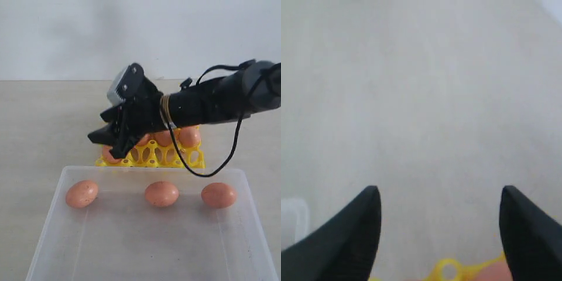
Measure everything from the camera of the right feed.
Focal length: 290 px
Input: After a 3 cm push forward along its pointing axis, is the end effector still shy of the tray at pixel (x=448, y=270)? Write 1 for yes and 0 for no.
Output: 1
